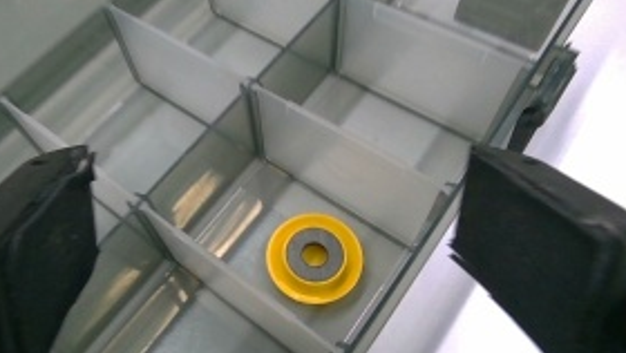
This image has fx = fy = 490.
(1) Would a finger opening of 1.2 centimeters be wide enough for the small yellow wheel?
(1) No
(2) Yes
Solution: (1) No
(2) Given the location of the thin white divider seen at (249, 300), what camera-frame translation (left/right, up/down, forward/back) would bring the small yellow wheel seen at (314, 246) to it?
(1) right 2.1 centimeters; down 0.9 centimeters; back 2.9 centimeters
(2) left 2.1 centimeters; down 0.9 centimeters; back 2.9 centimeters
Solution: (2) left 2.1 centimeters; down 0.9 centimeters; back 2.9 centimeters
